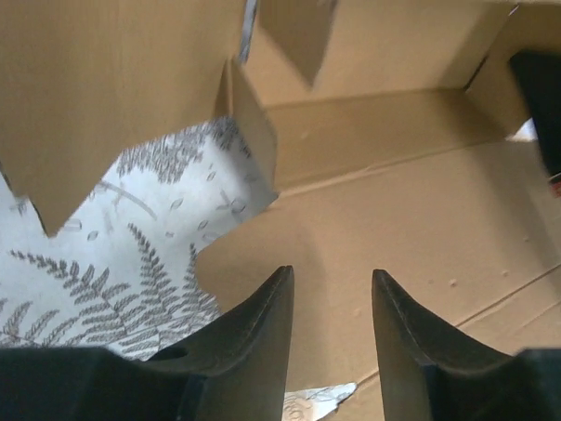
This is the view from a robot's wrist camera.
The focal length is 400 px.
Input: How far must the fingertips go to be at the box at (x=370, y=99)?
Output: 12.6 centimetres
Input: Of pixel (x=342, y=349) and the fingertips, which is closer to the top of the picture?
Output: the fingertips
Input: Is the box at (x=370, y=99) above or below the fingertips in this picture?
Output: above
